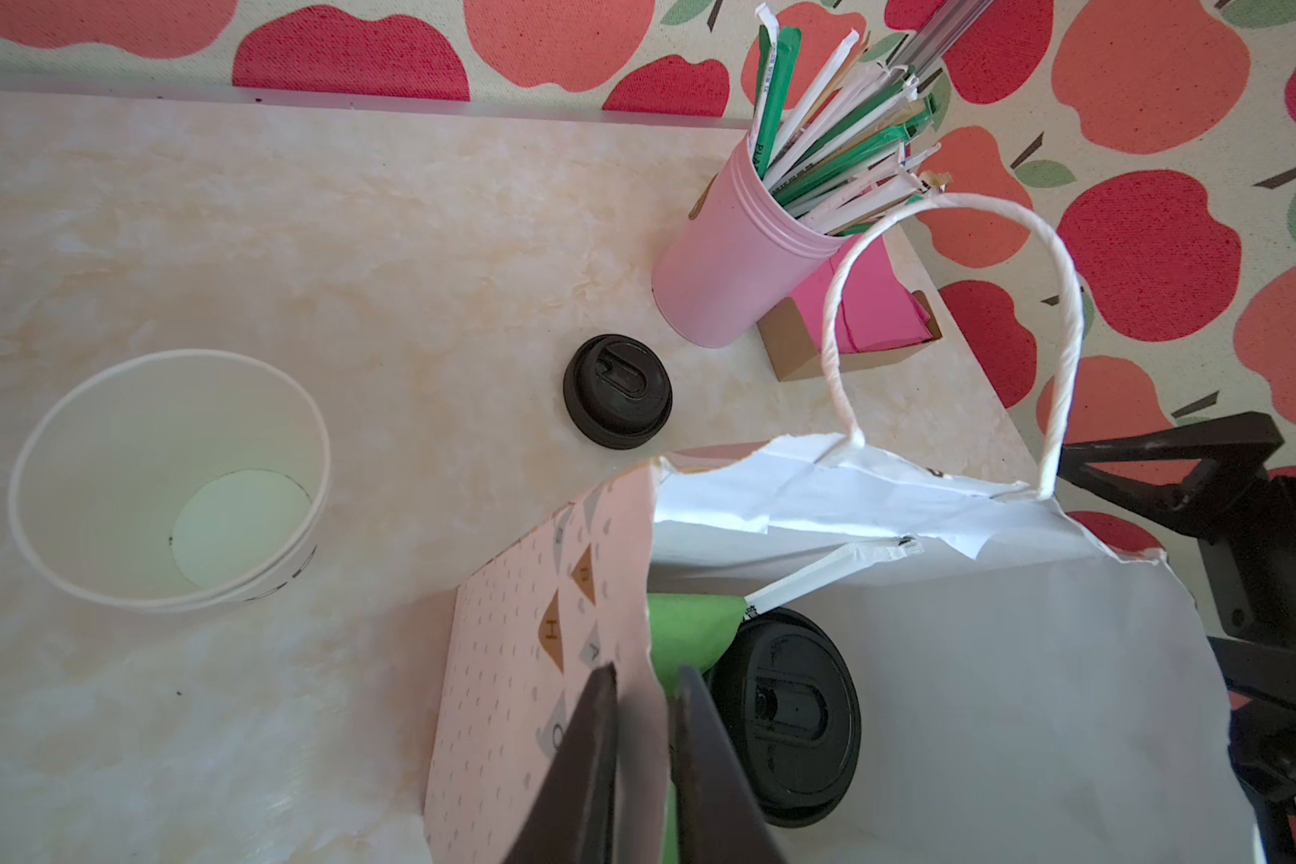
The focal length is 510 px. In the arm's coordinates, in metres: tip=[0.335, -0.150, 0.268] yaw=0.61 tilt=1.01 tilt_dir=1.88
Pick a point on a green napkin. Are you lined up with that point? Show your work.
Green napkin: pixel (689, 630)
Spot straight below the gripper: (646, 687)
Error right in the image ≈ 0.076 m
Error up in the image ≈ 0.019 m
Image right, in the arm's axes = (cos(yaw), sin(yaw)) = (cos(0.61), sin(0.61)) = (0.820, 0.573)
Image up, in the arm's axes = (-sin(yaw), cos(yaw)) = (-0.573, 0.820)
Move = error right × image right + error up × image up = 0.076 × (0.820, 0.573) + 0.019 × (-0.573, 0.820) = (0.051, 0.059) m
Target = tip + move = (0.335, -0.150) + (0.051, 0.059) = (0.386, -0.091) m
Distance to move = √(0.051² + 0.059²) = 0.078 m
Lined up (within 0.02 m)? 0.078 ≥ 0.02, so no
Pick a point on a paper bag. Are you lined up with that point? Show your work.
Paper bag: pixel (525, 661)
Spot straight below the gripper: (646, 687)
Error right in the image ≈ -0.007 m
Error up in the image ≈ 0.005 m
Image right, in the arm's axes = (cos(yaw), sin(yaw)) = (cos(0.61), sin(0.61)) = (0.820, 0.573)
Image up, in the arm's axes = (-sin(yaw), cos(yaw)) = (-0.573, 0.820)
Move = error right × image right + error up × image up = -0.007 × (0.820, 0.573) + 0.005 × (-0.573, 0.820) = (-0.009, 0.000) m
Target = tip + move = (0.335, -0.150) + (-0.009, 0.000) = (0.326, -0.150) m
Distance to move = √((-0.009)² + 0.000²) = 0.009 m
Lined up (within 0.02 m)? 0.009 < 0.02, so yes
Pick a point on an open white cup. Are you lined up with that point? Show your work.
Open white cup: pixel (170, 480)
Spot straight below the gripper: (646, 687)
Error right in the image ≈ -0.150 m
Error up in the image ≈ 0.079 m
Image right, in the arm's axes = (cos(yaw), sin(yaw)) = (cos(0.61), sin(0.61)) = (0.820, 0.573)
Image up, in the arm's axes = (-sin(yaw), cos(yaw)) = (-0.573, 0.820)
Move = error right × image right + error up × image up = -0.150 × (0.820, 0.573) + 0.079 × (-0.573, 0.820) = (-0.168, -0.021) m
Target = tip + move = (0.335, -0.150) + (-0.168, -0.021) = (0.167, -0.171) m
Distance to move = √((-0.168)² + (-0.021)²) = 0.169 m
Lined up (within 0.02 m)? 0.169 ≥ 0.02, so no
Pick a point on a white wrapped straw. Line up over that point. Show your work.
White wrapped straw: pixel (834, 568)
Spot straight below the gripper: (646, 687)
Error right in the image ≈ 0.122 m
Error up in the image ≈ 0.039 m
Image right, in the arm's axes = (cos(yaw), sin(yaw)) = (cos(0.61), sin(0.61)) = (0.820, 0.573)
Image up, in the arm's axes = (-sin(yaw), cos(yaw)) = (-0.573, 0.820)
Move = error right × image right + error up × image up = 0.122 × (0.820, 0.573) + 0.039 × (-0.573, 0.820) = (0.078, 0.102) m
Target = tip + move = (0.335, -0.150) + (0.078, 0.102) = (0.413, -0.048) m
Distance to move = √(0.078² + 0.102²) = 0.128 m
Already lined up (within 0.02 m)? 0.128 ≥ 0.02, so no
